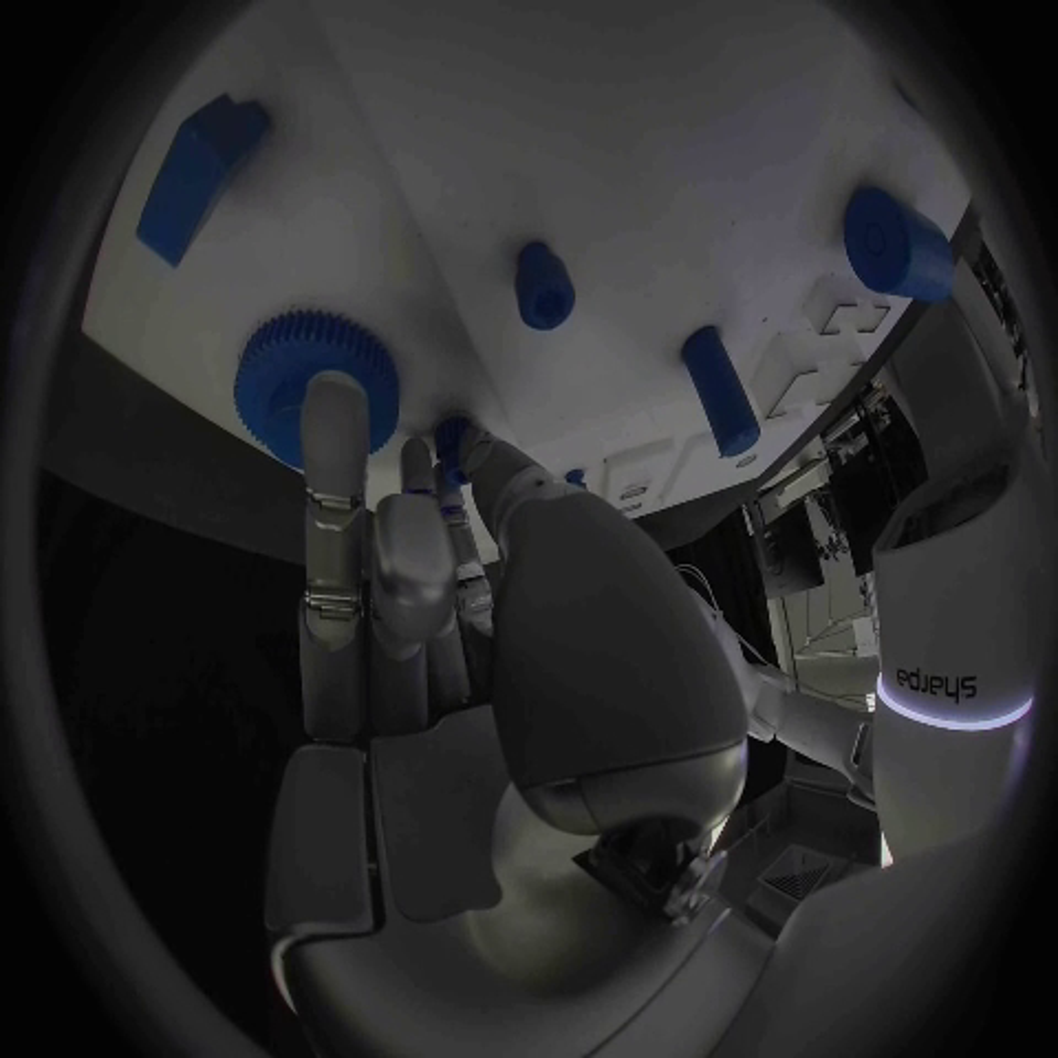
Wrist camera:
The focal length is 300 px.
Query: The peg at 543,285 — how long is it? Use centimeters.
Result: 1.9
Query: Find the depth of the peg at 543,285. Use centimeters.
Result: 5.6
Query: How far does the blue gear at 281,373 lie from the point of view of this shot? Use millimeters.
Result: 69
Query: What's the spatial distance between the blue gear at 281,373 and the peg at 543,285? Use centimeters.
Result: 8.0
